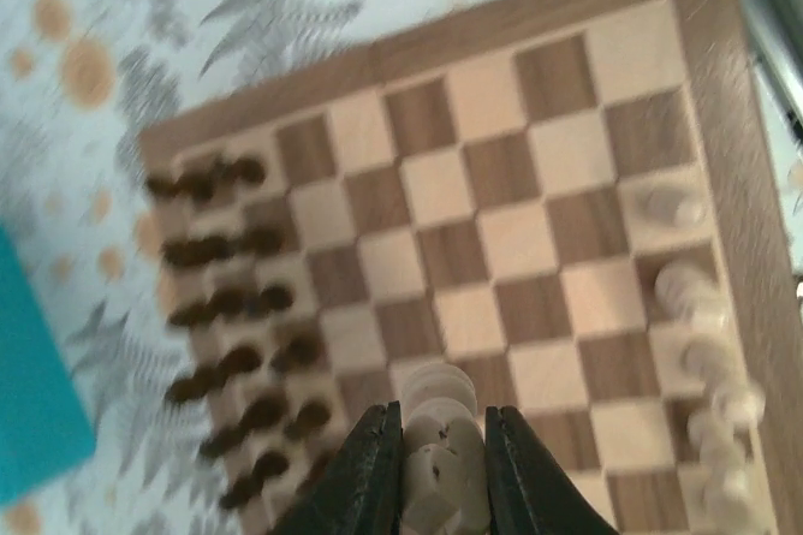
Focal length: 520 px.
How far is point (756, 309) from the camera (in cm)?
20.2
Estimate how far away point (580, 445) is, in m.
0.228
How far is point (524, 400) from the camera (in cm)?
23.2
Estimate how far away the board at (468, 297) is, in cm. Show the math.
True size ≈ 28.4 cm
Opposite edges: (194, 352), (784, 235)
Apparent size = √((784 − 194)² + (352 − 235)²) = 601 px
Distance = focal length × true size ÷ apparent size = 520 × 28.4 ÷ 601 = 24.6 cm
